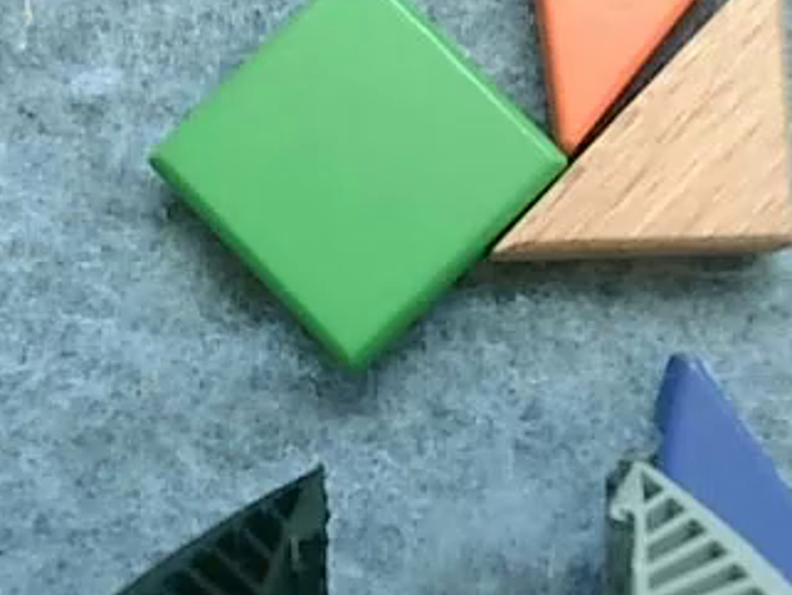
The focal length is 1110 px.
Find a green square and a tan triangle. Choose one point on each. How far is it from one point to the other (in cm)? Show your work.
Green square: at (354, 161), depth ≈ 12.8 cm
Tan triangle: at (687, 174), depth ≈ 12.7 cm
Offset across the image ≈ 3.8 cm
Depth offset = 12.8 − 12.7 = 0.1 cm
Distance = √(offset across the image² + depth offset²) = √(3.8² + 0.1²) = 3.8 cm
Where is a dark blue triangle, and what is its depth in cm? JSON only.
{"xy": [709, 453], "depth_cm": 12.4}
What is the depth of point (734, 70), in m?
0.13
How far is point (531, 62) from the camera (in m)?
0.14
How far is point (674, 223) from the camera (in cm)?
12.7
